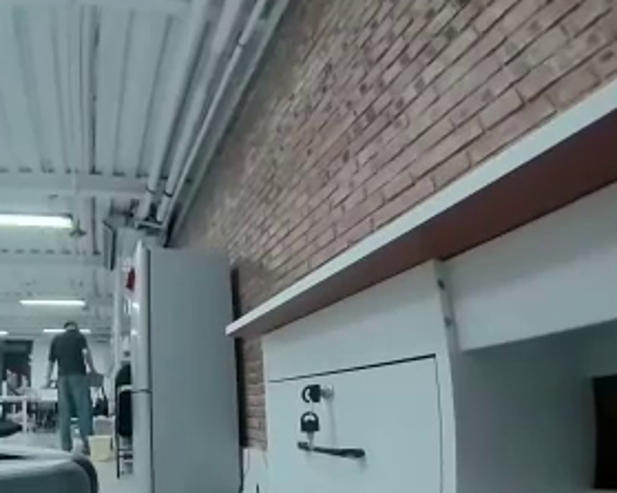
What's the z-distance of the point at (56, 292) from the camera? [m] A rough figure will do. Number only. 3.65
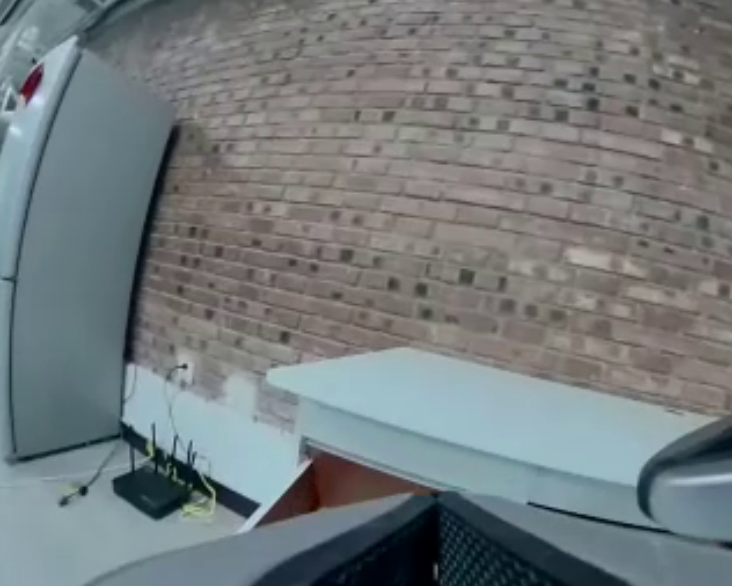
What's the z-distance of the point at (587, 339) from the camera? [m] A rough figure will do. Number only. 0.79
